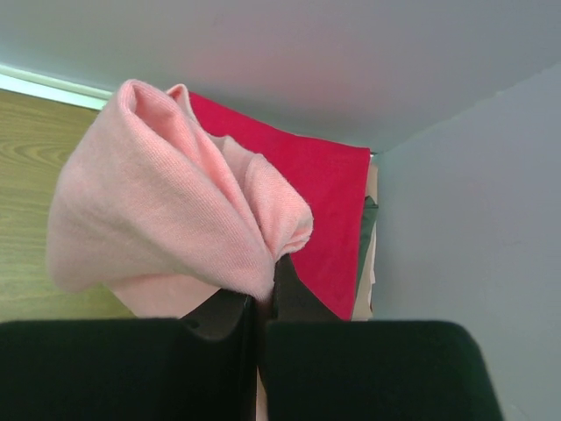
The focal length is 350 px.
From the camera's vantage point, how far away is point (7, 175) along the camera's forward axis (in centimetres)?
36.4

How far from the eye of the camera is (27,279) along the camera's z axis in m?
0.36

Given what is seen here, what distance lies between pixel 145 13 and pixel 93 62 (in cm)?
11.5

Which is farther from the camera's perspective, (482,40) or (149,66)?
(149,66)

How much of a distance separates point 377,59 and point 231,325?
323mm

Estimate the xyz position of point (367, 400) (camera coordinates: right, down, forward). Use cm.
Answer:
(0.7, 1.6, 2.9)

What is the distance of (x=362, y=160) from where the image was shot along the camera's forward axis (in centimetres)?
42.4

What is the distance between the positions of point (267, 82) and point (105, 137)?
0.29m

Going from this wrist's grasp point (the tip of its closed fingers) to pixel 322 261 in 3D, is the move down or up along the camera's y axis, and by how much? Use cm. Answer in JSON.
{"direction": "down", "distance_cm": 3.5}

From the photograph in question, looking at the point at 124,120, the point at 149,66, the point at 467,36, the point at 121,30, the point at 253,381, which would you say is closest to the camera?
the point at 253,381

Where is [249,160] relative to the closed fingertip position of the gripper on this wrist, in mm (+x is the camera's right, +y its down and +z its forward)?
(-7, -41, -10)

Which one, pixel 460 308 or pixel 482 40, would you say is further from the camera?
pixel 460 308

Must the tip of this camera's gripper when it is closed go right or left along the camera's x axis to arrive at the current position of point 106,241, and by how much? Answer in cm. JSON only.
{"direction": "left", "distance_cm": 6.0}

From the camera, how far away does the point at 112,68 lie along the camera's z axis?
0.38m

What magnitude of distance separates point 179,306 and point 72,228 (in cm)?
5.2

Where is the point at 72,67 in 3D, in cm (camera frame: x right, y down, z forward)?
(-23.5, -16.2, 37.9)

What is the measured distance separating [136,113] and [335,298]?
310mm

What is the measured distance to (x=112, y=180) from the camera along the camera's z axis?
113 mm

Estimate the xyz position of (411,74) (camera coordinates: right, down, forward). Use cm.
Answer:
(13.0, -13.9, 34.6)

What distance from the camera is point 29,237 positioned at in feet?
1.19

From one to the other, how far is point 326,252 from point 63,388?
365 mm

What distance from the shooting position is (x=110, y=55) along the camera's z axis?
354 mm

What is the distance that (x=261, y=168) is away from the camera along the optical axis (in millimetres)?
132

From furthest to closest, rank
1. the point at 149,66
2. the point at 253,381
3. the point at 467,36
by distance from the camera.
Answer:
the point at 149,66 → the point at 467,36 → the point at 253,381

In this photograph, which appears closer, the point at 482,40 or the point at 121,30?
the point at 482,40

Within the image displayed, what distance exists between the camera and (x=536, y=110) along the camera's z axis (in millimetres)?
323

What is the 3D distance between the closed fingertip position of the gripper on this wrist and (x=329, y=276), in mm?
244
